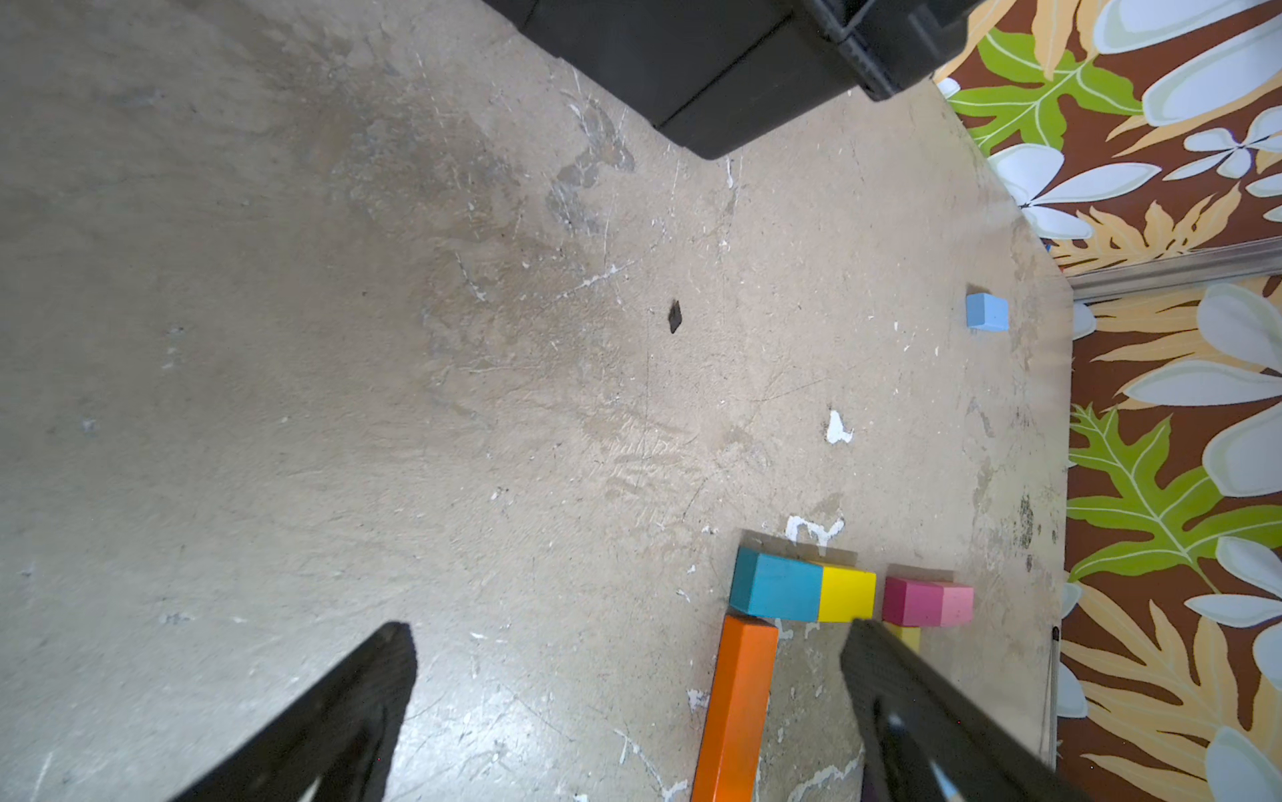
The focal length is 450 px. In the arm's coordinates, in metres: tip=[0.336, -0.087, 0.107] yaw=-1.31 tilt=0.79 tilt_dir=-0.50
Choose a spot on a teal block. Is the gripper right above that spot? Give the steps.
Teal block: at (778, 586)
Going straight down, the gripper lands at: (495, 550)
Offset right in the picture ≈ 0.150 m
Offset up in the picture ≈ -0.037 m
Picture right, in the arm's axes = (cos(yaw), sin(yaw)) = (cos(-1.31), sin(-1.31)) = (0.258, -0.966)
Picture up, in the arm's axes = (-sin(yaw), cos(yaw)) = (0.966, 0.258)
Move = offset right * picture right + offset up * picture up = 0.150 * (0.258, -0.966) + (-0.037) * (0.966, 0.258) = (0.003, -0.154) m
Goal = tip + move = (0.336, -0.087) + (0.003, -0.154) = (0.339, -0.241) m
Length of the move = sqrt(0.003^2 + (-0.154)^2) = 0.154 m
Lined up (within 0.02 m)? 0.154 >= 0.02, so no
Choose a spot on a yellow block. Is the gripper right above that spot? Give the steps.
Yellow block: at (846, 594)
Going straight down, the gripper lands at: (495, 550)
Offset right in the picture ≈ 0.215 m
Offset up in the picture ≈ -0.053 m
Picture right, in the arm's axes = (cos(yaw), sin(yaw)) = (cos(-1.31), sin(-1.31)) = (0.258, -0.966)
Picture up, in the arm's axes = (-sin(yaw), cos(yaw)) = (0.966, 0.258)
Move = offset right * picture right + offset up * picture up = 0.215 * (0.258, -0.966) + (-0.053) * (0.966, 0.258) = (0.004, -0.221) m
Goal = tip + move = (0.336, -0.087) + (0.004, -0.221) = (0.340, -0.308) m
Length of the move = sqrt(0.004^2 + (-0.221)^2) = 0.221 m
Lined up (within 0.02 m)? 0.221 >= 0.02, so no
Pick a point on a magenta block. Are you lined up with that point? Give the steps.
Magenta block: at (904, 599)
Going straight down, the gripper lands at: (495, 550)
Offset right in the picture ≈ 0.289 m
Offset up in the picture ≈ -0.071 m
Picture right, in the arm's axes = (cos(yaw), sin(yaw)) = (cos(-1.31), sin(-1.31)) = (0.258, -0.966)
Picture up, in the arm's axes = (-sin(yaw), cos(yaw)) = (0.966, 0.258)
Move = offset right * picture right + offset up * picture up = 0.289 * (0.258, -0.966) + (-0.071) * (0.966, 0.258) = (0.006, -0.297) m
Goal = tip + move = (0.336, -0.087) + (0.006, -0.297) = (0.342, -0.384) m
Length of the move = sqrt(0.006^2 + (-0.297)^2) = 0.297 m
Lined up (within 0.02 m)? 0.297 >= 0.02, so no
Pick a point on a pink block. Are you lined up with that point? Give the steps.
Pink block: at (956, 605)
Going straight down, the gripper lands at: (495, 550)
Offset right in the picture ≈ 0.372 m
Offset up in the picture ≈ -0.091 m
Picture right, in the arm's axes = (cos(yaw), sin(yaw)) = (cos(-1.31), sin(-1.31)) = (0.258, -0.966)
Picture up, in the arm's axes = (-sin(yaw), cos(yaw)) = (0.966, 0.258)
Move = offset right * picture right + offset up * picture up = 0.372 * (0.258, -0.966) + (-0.091) * (0.966, 0.258) = (0.008, -0.383) m
Goal = tip + move = (0.336, -0.087) + (0.008, -0.383) = (0.344, -0.470) m
Length of the move = sqrt(0.008^2 + (-0.383)^2) = 0.383 m
Lined up (within 0.02 m)? 0.383 >= 0.02, so no
